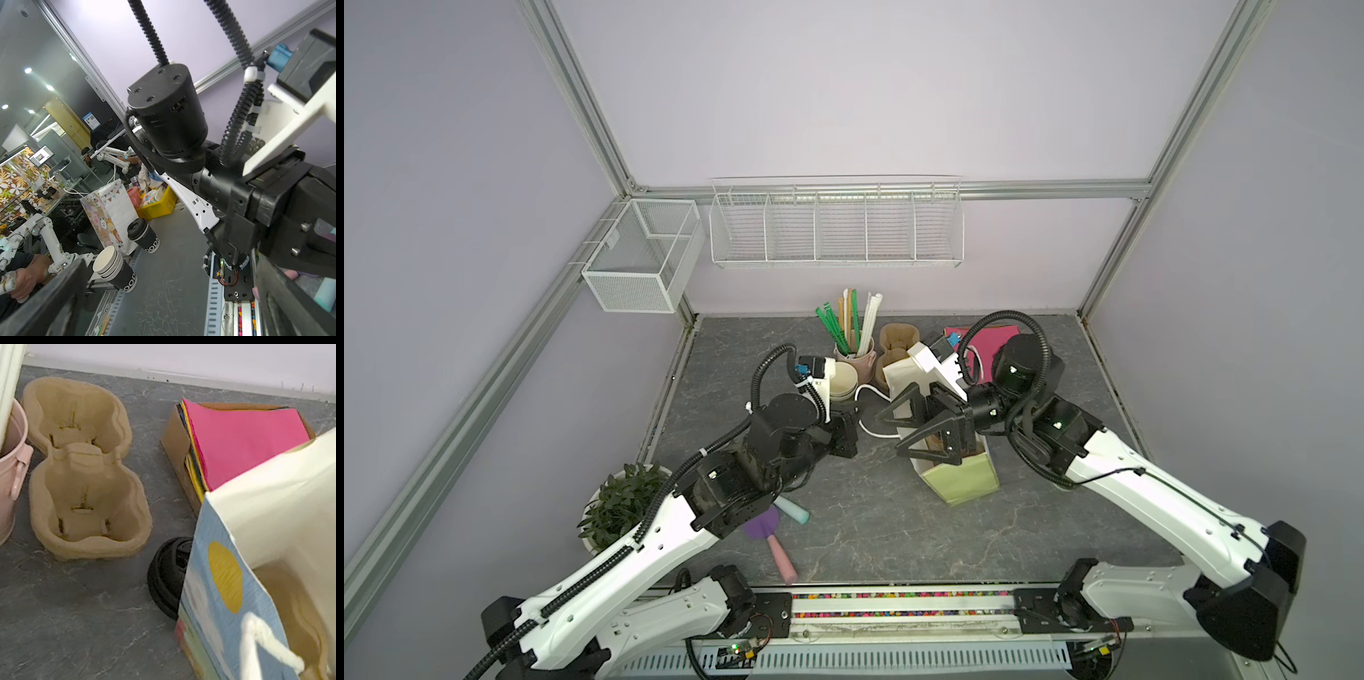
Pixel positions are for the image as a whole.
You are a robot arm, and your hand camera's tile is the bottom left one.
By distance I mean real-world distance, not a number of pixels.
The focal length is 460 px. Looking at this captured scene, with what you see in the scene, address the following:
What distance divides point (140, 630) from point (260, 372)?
510 millimetres

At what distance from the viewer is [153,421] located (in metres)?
0.633

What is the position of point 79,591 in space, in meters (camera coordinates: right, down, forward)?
(-0.079, 0.071, 0.455)

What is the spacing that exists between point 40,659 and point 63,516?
134 millimetres

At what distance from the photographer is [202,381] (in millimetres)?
748

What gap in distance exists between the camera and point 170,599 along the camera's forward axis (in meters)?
0.459

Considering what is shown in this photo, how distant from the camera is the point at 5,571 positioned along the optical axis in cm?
44.7

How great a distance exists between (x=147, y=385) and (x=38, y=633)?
1.225 feet

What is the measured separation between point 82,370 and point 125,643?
0.381 m

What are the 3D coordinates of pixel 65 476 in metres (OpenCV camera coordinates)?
(-0.094, -0.032, 0.479)

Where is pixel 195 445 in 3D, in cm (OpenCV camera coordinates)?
(3.7, -7.1, 54.6)

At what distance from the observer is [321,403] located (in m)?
0.838

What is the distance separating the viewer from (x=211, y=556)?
226 millimetres

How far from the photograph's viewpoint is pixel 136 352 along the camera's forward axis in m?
0.692

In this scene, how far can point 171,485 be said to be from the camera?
0.575m

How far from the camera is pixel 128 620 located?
0.453 m
